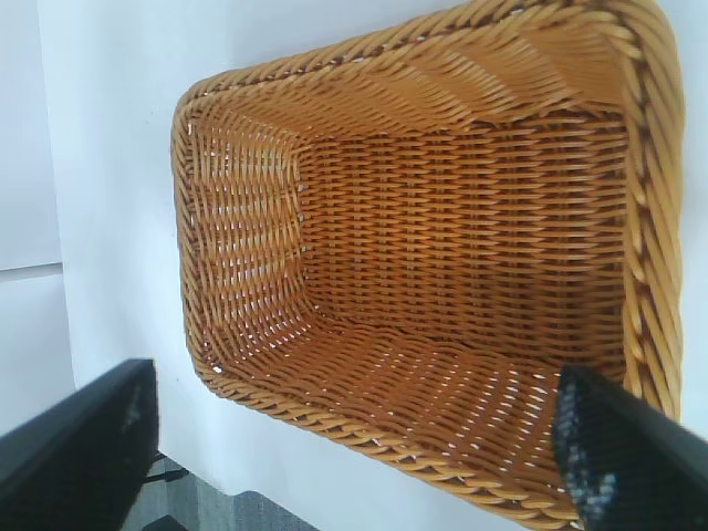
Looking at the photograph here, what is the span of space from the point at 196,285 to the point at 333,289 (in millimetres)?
91

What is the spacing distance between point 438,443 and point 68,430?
7.34 inches

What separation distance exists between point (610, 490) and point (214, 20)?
1.459 feet

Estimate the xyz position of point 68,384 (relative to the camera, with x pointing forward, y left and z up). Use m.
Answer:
(0.776, 0.418, -0.178)

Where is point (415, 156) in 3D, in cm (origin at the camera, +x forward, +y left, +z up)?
(32.8, -2.8, 5.9)

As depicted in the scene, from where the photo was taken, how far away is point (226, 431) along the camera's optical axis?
1.708ft

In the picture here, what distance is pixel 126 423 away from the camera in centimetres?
10.3

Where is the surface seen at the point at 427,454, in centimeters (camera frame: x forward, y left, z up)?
(23.7, -2.5, -8.4)

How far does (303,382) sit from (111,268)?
1.335ft

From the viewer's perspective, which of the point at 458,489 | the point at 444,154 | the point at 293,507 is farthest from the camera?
the point at 293,507

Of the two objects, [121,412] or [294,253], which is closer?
[121,412]

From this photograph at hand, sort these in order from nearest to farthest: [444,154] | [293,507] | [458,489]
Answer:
1. [458,489]
2. [444,154]
3. [293,507]

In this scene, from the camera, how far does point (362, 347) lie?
349mm

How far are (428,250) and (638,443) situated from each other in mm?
239

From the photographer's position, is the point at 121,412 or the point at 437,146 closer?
the point at 121,412

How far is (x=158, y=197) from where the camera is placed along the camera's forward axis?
1.775 ft

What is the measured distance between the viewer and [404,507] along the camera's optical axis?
373mm

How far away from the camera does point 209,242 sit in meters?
0.36

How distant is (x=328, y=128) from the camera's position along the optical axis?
1.158 ft

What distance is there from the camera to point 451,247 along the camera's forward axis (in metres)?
0.32

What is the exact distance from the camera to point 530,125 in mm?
277

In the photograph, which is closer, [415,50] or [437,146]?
[415,50]

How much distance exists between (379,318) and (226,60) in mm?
242
